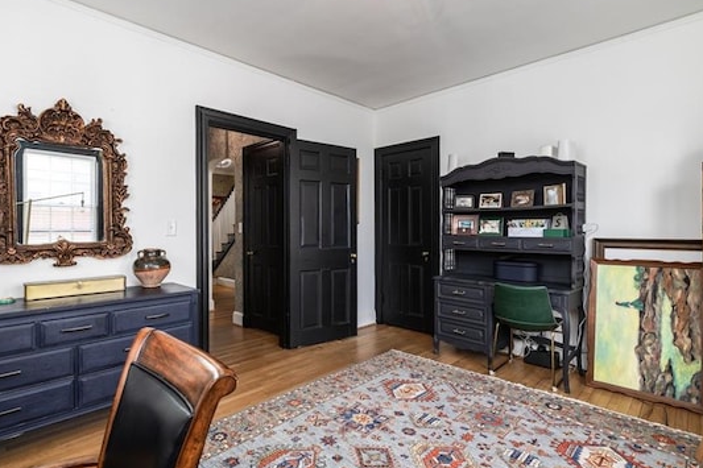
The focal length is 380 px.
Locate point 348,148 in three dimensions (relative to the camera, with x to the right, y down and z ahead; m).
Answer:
(-0.03, -1.00, 4.48)

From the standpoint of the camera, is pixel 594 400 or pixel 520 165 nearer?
pixel 594 400

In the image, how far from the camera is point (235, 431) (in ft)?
7.65

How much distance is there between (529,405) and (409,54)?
304cm

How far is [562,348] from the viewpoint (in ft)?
10.4

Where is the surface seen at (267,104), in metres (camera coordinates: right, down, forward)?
(-0.84, -1.29, 3.86)

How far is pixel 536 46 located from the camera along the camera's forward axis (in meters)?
3.32

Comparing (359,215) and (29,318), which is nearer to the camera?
(29,318)

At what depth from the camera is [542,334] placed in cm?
352

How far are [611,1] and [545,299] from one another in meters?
2.16

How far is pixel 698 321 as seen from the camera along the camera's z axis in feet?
8.55

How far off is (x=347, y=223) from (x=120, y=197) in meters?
2.29

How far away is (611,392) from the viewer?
2867mm

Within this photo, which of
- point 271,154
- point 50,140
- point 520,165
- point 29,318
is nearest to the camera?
point 29,318

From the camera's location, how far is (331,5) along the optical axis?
2.73m

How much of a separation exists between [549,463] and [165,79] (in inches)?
148

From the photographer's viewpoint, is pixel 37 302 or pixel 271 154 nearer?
pixel 37 302

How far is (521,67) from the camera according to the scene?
12.2 ft

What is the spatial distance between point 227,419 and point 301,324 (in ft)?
5.23

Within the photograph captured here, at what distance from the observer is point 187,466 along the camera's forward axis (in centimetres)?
70

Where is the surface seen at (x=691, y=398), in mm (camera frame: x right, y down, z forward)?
(2327, 1127, 2552)

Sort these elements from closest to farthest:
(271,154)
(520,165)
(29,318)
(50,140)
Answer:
(29,318) < (50,140) < (520,165) < (271,154)

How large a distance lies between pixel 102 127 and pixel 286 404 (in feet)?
7.91
